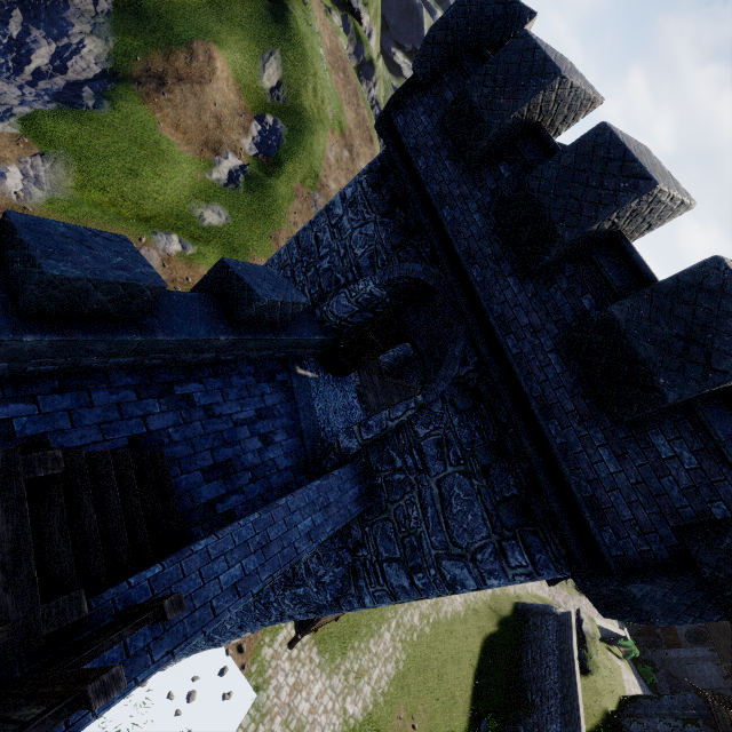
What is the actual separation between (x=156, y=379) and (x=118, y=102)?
27613 millimetres

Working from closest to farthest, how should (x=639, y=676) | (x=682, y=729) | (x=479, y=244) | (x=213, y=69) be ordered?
(x=479, y=244), (x=682, y=729), (x=213, y=69), (x=639, y=676)

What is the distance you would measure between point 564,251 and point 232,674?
17367 mm

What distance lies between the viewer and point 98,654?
2.87m

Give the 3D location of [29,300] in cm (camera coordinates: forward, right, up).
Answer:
(417, -384, 75)

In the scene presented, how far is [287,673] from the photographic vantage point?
1509cm

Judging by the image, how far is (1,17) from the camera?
23656 mm

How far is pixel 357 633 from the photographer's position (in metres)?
18.5

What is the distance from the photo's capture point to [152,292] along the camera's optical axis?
16.3ft

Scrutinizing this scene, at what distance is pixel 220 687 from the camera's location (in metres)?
13.1

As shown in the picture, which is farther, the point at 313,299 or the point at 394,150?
the point at 313,299

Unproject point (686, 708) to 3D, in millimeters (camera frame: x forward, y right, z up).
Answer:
(25250, 22133, -23632)

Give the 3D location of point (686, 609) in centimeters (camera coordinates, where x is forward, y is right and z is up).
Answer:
(439, 385, -291)

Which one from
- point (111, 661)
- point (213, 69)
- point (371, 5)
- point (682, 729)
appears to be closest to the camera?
point (111, 661)

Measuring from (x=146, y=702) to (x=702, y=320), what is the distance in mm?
17051

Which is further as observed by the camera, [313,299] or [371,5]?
[371,5]

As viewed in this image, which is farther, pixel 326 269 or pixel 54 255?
pixel 326 269

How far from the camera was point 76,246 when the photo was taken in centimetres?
451

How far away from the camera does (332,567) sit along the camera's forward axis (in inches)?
304

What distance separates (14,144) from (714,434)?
29195mm

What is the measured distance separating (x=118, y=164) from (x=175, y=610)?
27.1 meters

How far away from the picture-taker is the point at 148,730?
36.8 ft

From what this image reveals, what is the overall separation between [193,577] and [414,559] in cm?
396
